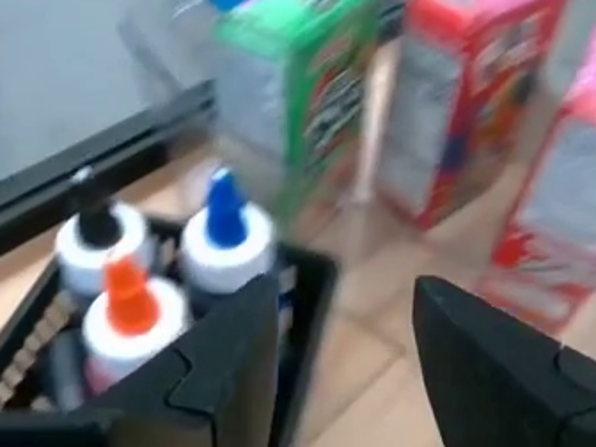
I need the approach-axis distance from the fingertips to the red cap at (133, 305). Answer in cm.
roughly 3.8 centimetres
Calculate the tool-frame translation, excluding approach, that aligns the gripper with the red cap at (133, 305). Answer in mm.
left by 54 millimetres / down by 22 millimetres
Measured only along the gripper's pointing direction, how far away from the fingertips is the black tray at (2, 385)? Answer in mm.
roughly 70 millimetres
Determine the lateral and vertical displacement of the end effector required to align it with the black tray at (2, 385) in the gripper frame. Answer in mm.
left by 114 millimetres / down by 73 millimetres
